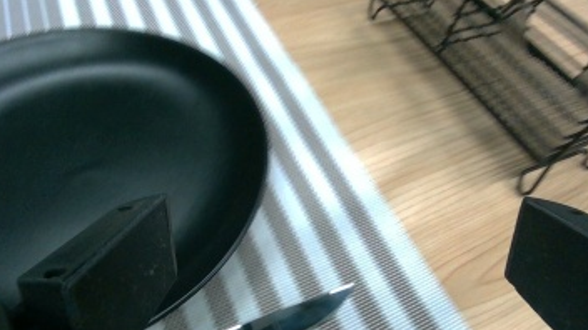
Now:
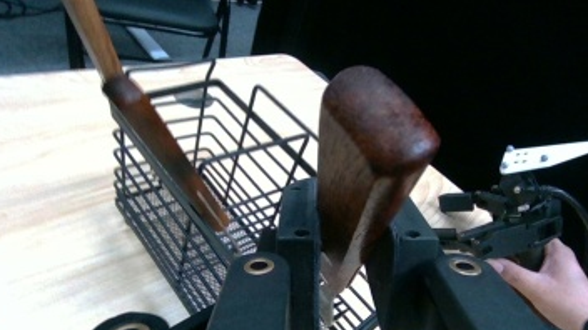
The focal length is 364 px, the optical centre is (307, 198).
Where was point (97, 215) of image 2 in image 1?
[346, 11]
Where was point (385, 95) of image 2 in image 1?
moved
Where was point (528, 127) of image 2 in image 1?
out of view
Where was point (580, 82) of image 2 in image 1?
out of view
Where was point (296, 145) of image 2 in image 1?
out of view
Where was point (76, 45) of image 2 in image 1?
out of view
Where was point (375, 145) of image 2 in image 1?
moved
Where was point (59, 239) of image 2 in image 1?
[318, 25]
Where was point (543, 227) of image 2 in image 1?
out of view
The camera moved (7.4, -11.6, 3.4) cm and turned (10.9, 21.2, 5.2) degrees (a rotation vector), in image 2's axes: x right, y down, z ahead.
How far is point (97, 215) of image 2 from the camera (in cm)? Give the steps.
In image 1: (346, 11)
Lens distortion: small
Corrected for the turn = (346, 11) rotated by (-10.9, -21.2, -5.2) degrees = (197, 91)
Disparity in y = 91 - 215 = -124 px
Pixels from centre = 91 - 198 = -107 px
Depth = (focal length * move down - pixels from centre * move ahead) / disparity = (364 * (-11.6) - (-107) * 3.4) / (-124) = (-4222.4 - (-363.8)) / (-124) = -3858.6 / (-124) = 31.1 cm
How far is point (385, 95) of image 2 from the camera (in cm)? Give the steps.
In image 1: it moved, so can't triangulate
Depth by eye: about 6.2 cm
